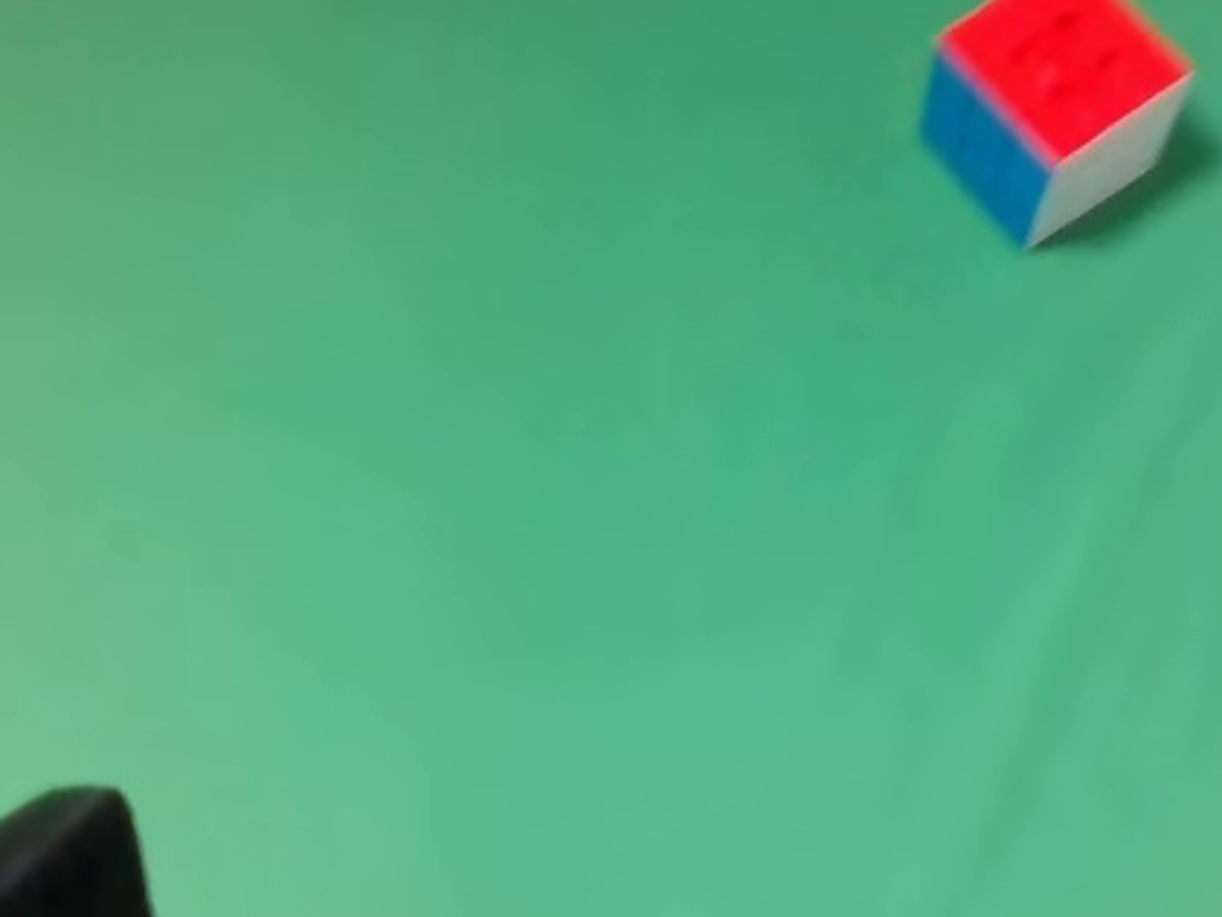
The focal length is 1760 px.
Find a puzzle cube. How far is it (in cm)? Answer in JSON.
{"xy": [1058, 91], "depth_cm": 53.1}
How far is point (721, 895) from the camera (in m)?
0.490
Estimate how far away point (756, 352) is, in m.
0.554
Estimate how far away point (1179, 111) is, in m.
0.593
